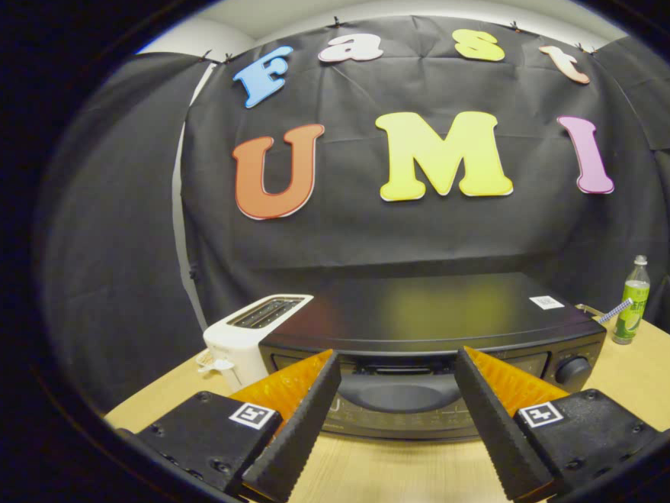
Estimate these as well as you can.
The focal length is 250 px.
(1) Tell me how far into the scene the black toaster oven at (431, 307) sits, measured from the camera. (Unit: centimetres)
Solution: Roughly 25.1 centimetres from the viewpoint.
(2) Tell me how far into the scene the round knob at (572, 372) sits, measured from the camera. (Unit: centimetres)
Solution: Roughly 10.8 centimetres from the viewpoint.
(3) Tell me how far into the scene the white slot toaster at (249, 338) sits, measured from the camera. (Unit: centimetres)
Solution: Roughly 28.6 centimetres from the viewpoint.
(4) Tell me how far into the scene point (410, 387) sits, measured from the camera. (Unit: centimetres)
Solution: Roughly 14.9 centimetres from the viewpoint.
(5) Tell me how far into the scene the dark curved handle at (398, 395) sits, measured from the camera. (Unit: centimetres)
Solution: Roughly 14.6 centimetres from the viewpoint.
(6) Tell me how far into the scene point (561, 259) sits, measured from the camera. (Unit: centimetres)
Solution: Roughly 45.4 centimetres from the viewpoint.
